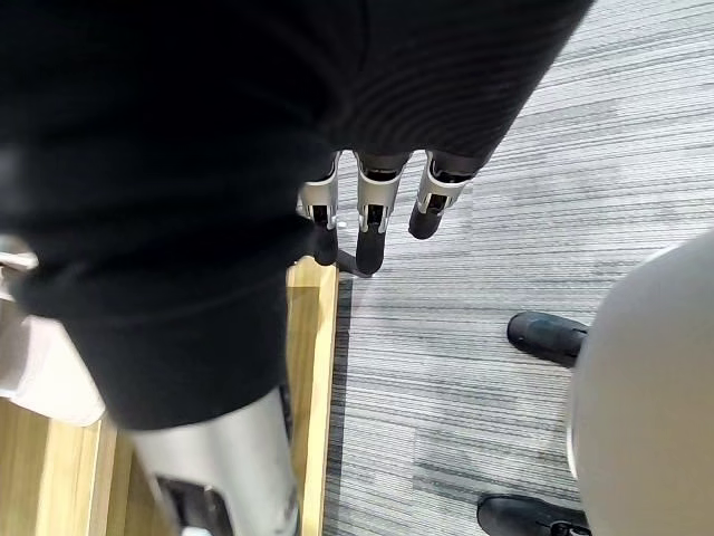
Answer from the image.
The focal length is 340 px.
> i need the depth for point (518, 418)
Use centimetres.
~51.6 centimetres.
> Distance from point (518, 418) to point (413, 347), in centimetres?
~19.1 centimetres.
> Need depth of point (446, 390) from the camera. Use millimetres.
~568 millimetres.
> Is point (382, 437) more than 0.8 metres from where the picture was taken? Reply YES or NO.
NO.
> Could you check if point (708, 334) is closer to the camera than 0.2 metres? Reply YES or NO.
YES.
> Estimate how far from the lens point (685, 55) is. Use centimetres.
~47.7 centimetres.
